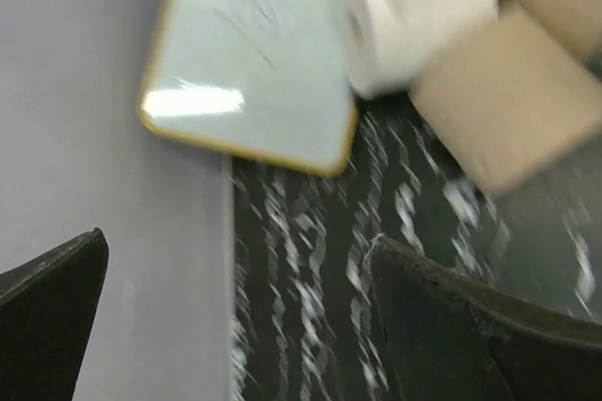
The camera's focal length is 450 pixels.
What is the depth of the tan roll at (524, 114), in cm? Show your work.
Physical size ≈ 10.9 cm
Edges: (466, 39), (557, 157)
Apparent size = sqrt((557 - 466)^2 + (157 - 39)^2) = 149 px
Depth = focal length * physical size / apparent size = 450 * 10.9 / 149 = 32.9 cm
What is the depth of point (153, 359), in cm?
46.1
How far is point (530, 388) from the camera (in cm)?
6.6
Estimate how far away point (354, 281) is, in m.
0.472
